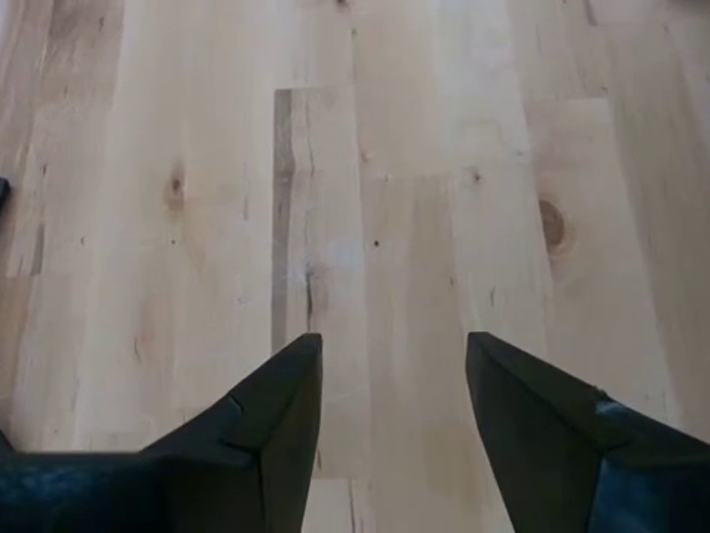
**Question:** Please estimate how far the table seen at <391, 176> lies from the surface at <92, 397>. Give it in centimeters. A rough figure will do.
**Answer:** 17 centimeters.

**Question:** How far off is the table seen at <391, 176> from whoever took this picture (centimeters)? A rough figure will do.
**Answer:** 24 centimeters.

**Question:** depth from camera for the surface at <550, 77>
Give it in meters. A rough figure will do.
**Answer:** 0.26 meters.

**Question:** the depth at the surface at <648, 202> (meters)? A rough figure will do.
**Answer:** 0.23 meters.

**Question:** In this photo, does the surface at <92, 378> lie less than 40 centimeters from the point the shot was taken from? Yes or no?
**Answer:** Yes.

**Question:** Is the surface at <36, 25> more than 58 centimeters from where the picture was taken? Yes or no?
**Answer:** No.

